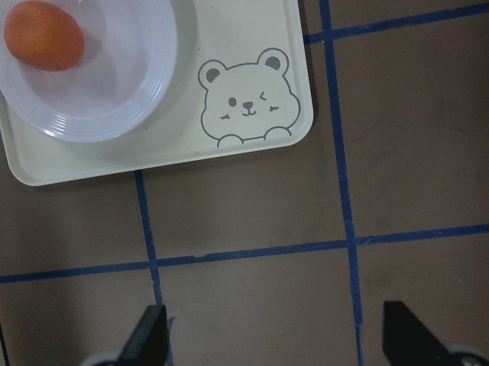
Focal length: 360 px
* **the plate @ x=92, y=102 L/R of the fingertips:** left
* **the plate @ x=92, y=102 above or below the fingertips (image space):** above
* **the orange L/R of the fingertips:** left
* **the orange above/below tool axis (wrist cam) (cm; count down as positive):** -18
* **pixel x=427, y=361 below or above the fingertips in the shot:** below
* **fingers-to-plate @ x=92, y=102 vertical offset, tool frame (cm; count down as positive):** -13
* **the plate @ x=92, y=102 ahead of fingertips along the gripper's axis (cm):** 29
